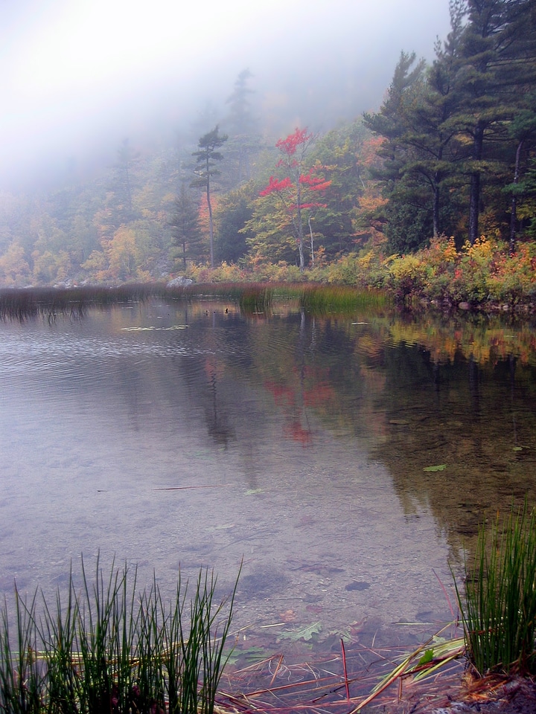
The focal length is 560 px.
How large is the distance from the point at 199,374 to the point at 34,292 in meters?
21.0

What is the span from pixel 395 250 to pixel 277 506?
934 inches

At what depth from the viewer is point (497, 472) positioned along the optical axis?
3547mm

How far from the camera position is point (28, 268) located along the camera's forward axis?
242 ft

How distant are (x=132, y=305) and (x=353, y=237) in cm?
2002

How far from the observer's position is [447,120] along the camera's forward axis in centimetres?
2009

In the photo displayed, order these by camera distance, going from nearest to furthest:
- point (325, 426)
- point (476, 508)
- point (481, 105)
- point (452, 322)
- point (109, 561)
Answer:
point (109, 561), point (476, 508), point (325, 426), point (452, 322), point (481, 105)

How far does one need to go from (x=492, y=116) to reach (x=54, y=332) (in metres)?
16.1

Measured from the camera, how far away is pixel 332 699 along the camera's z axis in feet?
5.41

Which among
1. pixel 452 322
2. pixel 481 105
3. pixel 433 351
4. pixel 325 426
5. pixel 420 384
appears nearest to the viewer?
pixel 325 426

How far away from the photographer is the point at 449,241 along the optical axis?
72.8 feet

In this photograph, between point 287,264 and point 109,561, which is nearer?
point 109,561

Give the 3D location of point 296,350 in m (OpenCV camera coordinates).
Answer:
(0.47, -0.10, 9.20)

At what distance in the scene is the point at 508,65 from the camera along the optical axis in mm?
21469

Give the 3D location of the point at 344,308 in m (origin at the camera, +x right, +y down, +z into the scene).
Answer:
(2.27, -1.45, 16.72)

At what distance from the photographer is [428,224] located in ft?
80.6

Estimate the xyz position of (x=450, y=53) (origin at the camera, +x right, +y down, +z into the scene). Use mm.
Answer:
(9581, -16007, 29547)

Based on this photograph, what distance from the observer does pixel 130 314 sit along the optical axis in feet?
57.7

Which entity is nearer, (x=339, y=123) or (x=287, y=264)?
(x=287, y=264)

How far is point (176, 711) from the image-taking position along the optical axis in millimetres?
1435

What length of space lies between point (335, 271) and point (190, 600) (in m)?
28.4

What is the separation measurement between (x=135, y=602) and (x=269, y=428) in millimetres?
2624
